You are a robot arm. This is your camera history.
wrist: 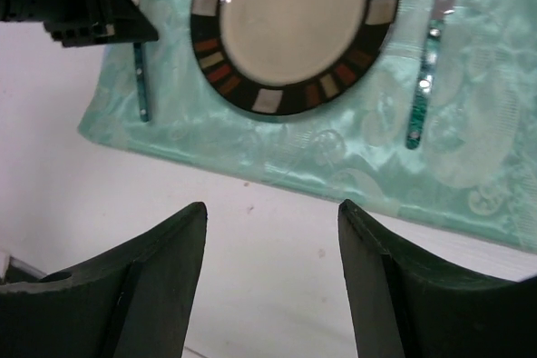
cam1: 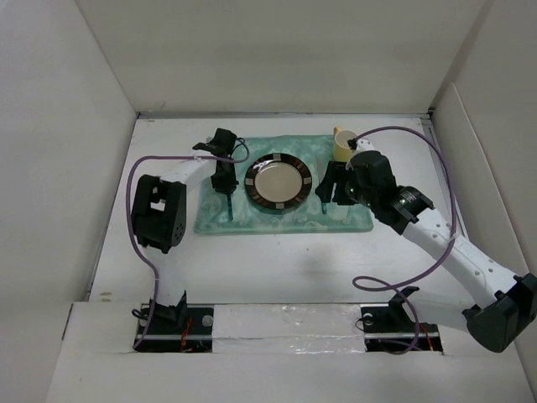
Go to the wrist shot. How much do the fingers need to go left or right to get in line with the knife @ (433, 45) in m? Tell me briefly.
Best guess: 0.14 meters right.
